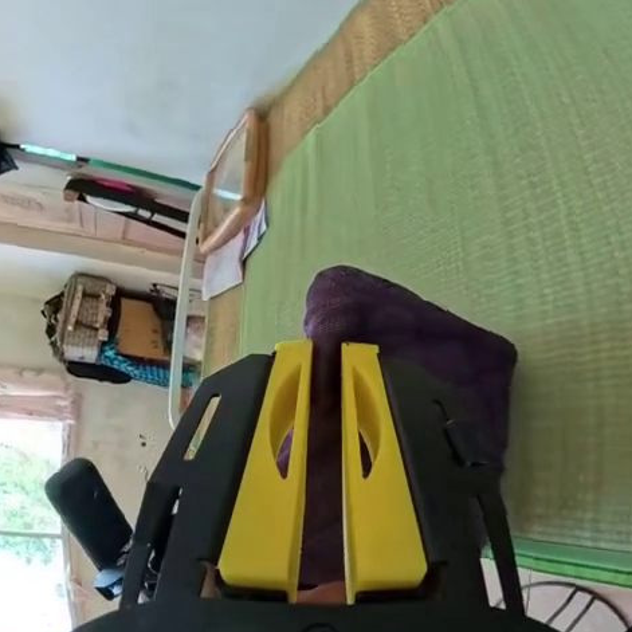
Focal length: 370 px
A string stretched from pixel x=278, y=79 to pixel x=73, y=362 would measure 298.9 centimetres.
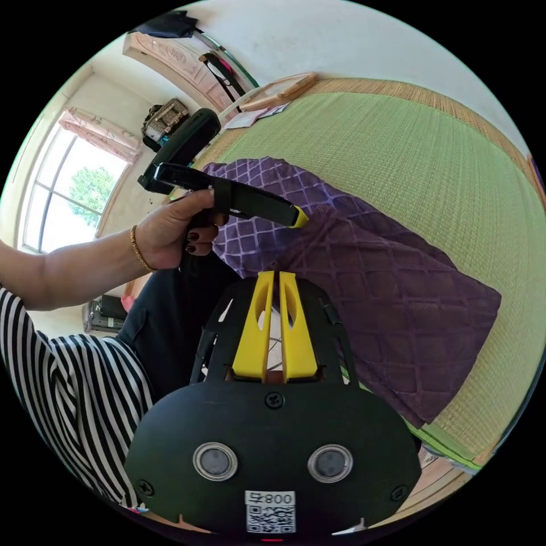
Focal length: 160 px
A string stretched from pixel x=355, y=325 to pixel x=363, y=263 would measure 8.1 centimetres.
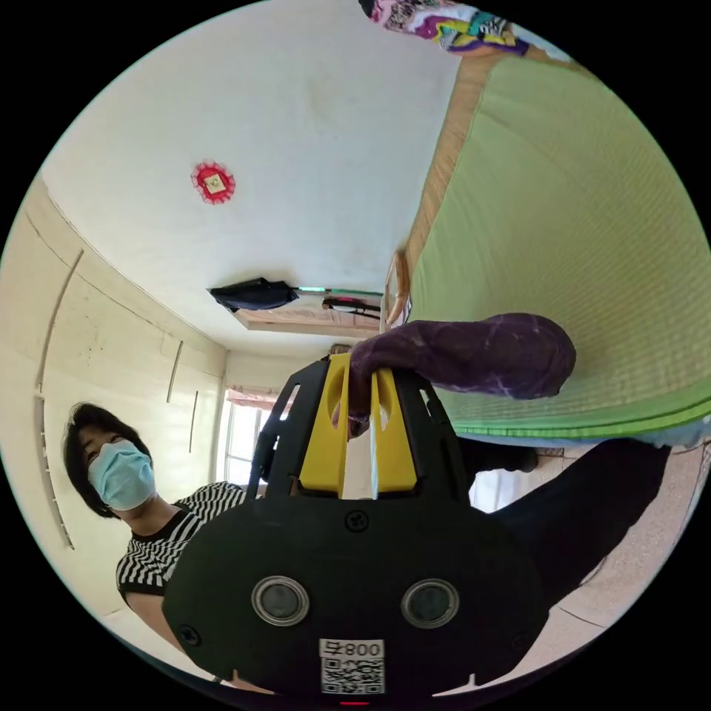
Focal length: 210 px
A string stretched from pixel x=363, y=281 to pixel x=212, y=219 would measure 156.6 centimetres.
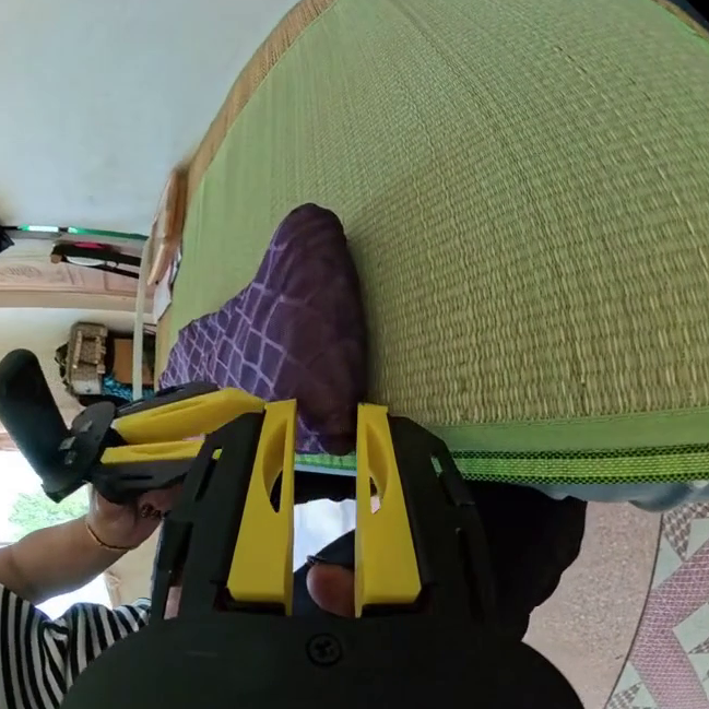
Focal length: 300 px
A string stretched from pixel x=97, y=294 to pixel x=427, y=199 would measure 322.1 centimetres.
